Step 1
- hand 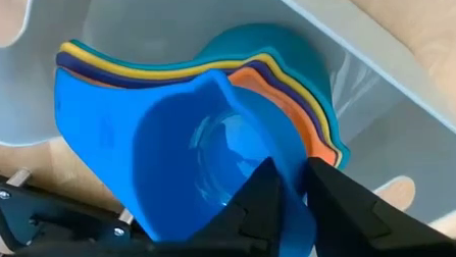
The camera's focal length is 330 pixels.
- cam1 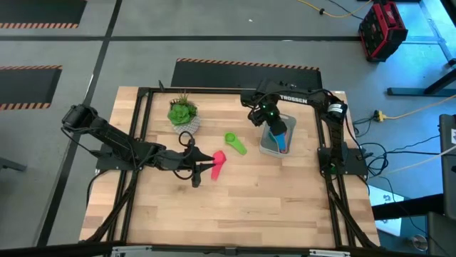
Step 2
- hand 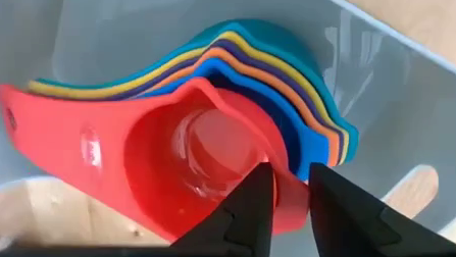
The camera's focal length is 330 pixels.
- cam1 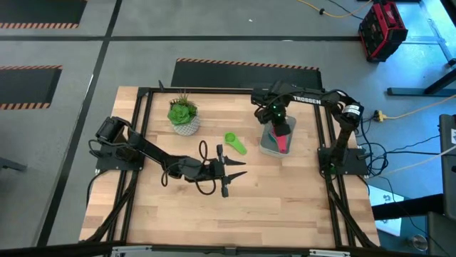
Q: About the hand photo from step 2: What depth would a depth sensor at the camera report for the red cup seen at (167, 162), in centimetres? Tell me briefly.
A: Close to 13.7 centimeters.
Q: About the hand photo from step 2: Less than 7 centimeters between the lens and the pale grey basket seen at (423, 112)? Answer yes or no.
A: No
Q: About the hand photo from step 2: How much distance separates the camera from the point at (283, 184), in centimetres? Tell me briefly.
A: Approximately 10.3 centimeters.
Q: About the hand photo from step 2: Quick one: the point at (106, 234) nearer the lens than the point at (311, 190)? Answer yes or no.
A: No
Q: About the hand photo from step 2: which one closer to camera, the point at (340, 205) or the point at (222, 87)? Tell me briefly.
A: That would be the point at (340, 205).
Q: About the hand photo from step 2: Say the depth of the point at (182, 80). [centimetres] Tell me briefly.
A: Estimated at 11.6 centimeters.
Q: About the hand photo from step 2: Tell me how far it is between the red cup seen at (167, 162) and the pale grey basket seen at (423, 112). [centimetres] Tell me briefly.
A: Around 12.9 centimeters.
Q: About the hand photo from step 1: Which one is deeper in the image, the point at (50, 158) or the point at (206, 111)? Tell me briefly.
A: That would be the point at (50, 158).
